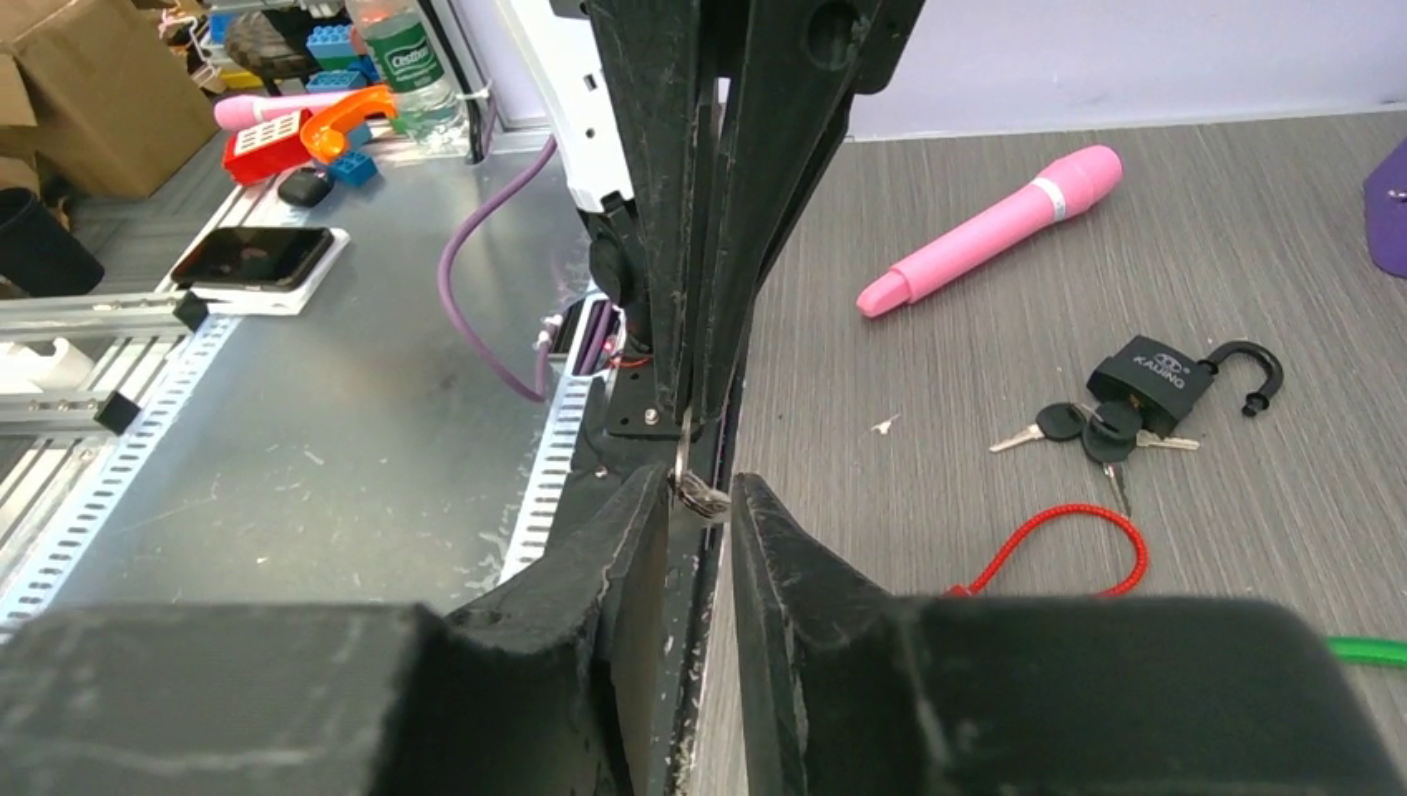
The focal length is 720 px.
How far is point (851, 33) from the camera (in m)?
0.104
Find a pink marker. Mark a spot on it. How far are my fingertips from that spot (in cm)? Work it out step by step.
Where the fingertips would meet: pixel (692, 481), depth ≈ 14.9 cm
Pink marker: pixel (1077, 181), depth ≈ 53.9 cm
Ahead = object depth - fingertip depth = 53.9 - 14.9 = 39.0 cm
Right of the fingertips ≈ 28.3 cm
Down from the fingertips ≈ -18.2 cm
Total distance = sqrt(ahead^2 + right^2 + down^2) = sqrt(39.0^2 + 28.3^2 + (-18.2)^2) = 51.5 cm
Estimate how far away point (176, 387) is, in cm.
62.2
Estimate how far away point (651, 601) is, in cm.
12.9
